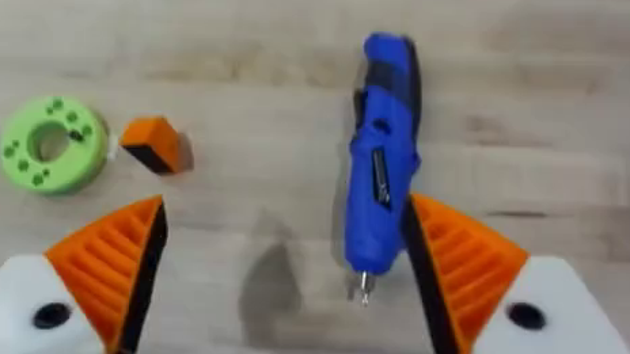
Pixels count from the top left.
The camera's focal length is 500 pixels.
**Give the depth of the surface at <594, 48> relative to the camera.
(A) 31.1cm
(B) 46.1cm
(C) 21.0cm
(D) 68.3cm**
(B) 46.1cm

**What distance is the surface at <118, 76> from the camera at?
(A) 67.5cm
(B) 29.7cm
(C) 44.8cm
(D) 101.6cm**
(C) 44.8cm

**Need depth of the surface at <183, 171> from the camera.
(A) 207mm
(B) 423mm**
(B) 423mm

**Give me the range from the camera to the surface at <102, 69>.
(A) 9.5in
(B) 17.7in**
(B) 17.7in

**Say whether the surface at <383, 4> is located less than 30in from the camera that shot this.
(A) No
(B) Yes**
(B) Yes

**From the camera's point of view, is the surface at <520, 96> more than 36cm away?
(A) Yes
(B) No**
(A) Yes

